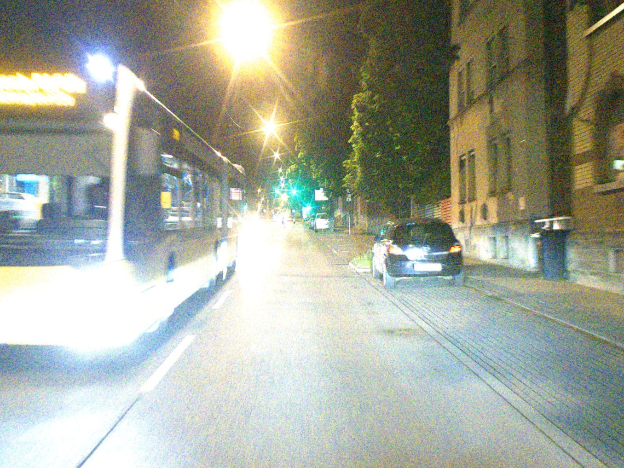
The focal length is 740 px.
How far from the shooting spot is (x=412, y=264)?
15553 millimetres

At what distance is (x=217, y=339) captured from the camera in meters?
9.51

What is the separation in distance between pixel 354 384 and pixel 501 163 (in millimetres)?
15650

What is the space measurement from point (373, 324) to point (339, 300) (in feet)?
10.1

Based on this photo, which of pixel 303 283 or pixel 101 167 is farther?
pixel 303 283

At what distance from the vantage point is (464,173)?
2668cm

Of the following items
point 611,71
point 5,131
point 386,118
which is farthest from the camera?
point 386,118

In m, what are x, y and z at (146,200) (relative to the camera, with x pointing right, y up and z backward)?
(-2.03, 0.39, -9.11)

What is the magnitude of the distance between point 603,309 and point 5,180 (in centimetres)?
884

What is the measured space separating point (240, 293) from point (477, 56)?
13004mm

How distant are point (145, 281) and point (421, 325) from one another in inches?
179

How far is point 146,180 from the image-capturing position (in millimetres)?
7803

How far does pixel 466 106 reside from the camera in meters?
25.6

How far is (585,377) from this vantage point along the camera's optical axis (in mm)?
7231

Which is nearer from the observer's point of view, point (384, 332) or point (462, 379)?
point (462, 379)

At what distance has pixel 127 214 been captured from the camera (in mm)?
7447

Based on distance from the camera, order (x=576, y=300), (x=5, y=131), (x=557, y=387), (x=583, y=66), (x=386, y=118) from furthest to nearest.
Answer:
(x=386, y=118) > (x=583, y=66) > (x=576, y=300) > (x=5, y=131) > (x=557, y=387)

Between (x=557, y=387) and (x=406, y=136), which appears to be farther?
(x=406, y=136)

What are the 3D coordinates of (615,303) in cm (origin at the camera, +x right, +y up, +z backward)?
(498, -108, -1224)

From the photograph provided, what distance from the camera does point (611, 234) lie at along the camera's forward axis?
1401 centimetres

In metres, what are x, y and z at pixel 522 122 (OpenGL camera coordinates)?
(5.50, 2.78, -19.38)

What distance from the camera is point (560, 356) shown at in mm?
8294

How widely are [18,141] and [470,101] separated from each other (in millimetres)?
19901
